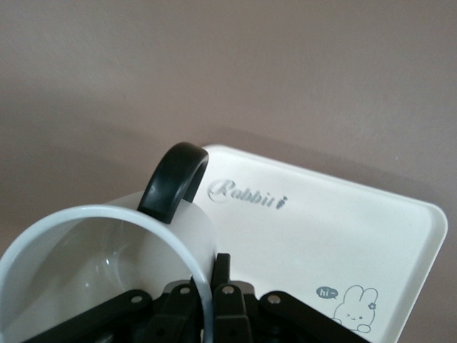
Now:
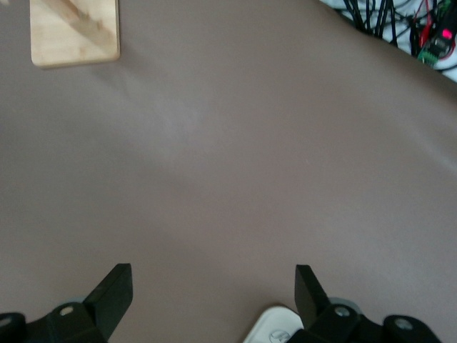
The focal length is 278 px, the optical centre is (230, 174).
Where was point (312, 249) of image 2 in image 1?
[229, 46]
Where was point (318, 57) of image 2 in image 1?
out of view
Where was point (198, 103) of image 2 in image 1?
out of view
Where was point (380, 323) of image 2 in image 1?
on the gripper
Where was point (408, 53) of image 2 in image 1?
out of view
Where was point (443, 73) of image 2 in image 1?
out of view
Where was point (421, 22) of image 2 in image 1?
out of view
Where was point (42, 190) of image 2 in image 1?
out of view
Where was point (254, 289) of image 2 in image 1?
[165, 138]
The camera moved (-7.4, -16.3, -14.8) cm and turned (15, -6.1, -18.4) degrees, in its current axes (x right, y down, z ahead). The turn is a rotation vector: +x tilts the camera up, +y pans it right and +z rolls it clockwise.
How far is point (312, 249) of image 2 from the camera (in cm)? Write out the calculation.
Match in image 1: (229, 46)
Lens distortion: small
With the camera's turn undone = (229, 46) rotated by (-15, 6.1, 18.4) degrees = (284, 135)
Disparity in y = 135 − 249 = -114 px
Pixels from centre = 135 − 174 = -39 px
Depth = (focal length × move down − pixels from centre × move ahead) / disparity = (278 × (-16.3) − (-39) × (-14.8)) / (-114) = (-4531.4 − 577.2) / (-114) = -5108.6 / (-114) = 44.8 cm
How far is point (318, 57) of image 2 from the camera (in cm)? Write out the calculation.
Match in image 1: out of view, so can't triangulate
Depth ≈ 46.4 cm
